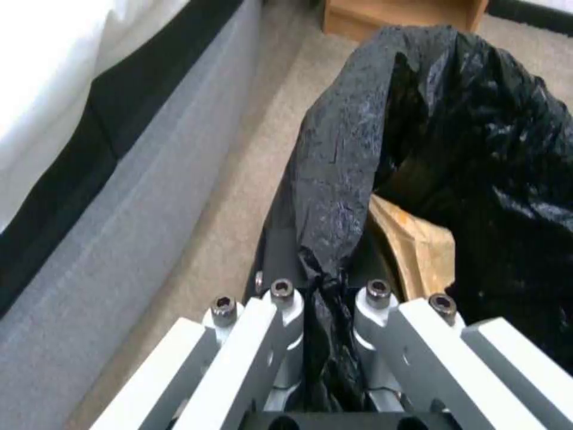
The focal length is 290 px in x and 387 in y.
Query: distance camera the spot at pixel x=215, y=125
In inches, please. Answer in JSON.
Result: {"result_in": 21.8}
Query: Please report the distance between the lens and the spot at pixel x=276, y=288. In inches, please. Answer in JSON.
Result: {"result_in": 3.7}
Query: How far does the spot at pixel x=465, y=162 lie from the point of view of this shot (inches)? Answer in JSON.
Result: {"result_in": 7.3}
Query: Let me know the depth of the spot at pixel x=271, y=64. In inches, please. Answer in JSON.
Result: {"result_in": 31.9}
Query: Compared with the spot at pixel x=163, y=279, is the spot at pixel x=387, y=292 farther from the camera? Answer in JSON.
Result: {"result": false}
Query: Checking: how far is the spot at pixel x=281, y=162 from my camera right now (inches)? Answer in JSON.
Result: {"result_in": 25.6}
Query: Distance of the spot at pixel x=215, y=125 relative to the spot at pixel x=465, y=162 (inches)? Answer in JSON.
Result: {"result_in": 18.1}
